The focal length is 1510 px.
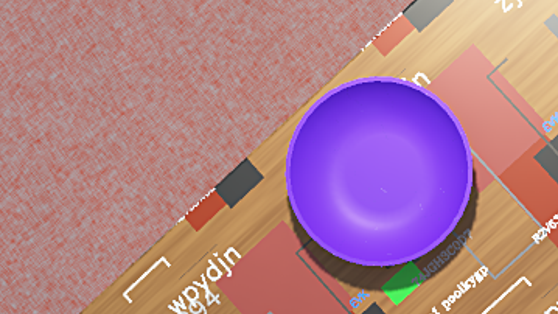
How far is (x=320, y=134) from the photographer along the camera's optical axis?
102.1 cm

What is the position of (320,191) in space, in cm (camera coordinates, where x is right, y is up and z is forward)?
(2.8, -2.4, 102.3)

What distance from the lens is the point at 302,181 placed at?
1.02 meters

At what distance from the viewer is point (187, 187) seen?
190.2 cm

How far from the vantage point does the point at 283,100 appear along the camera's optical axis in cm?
187.9

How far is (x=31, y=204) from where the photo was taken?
1947 mm

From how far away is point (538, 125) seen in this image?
1.00m

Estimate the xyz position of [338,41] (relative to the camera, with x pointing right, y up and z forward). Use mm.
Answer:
(73, 143, 1867)

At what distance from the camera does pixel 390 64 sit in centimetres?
102.5

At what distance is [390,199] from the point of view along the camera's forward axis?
101.7 centimetres

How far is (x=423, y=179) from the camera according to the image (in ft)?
3.32
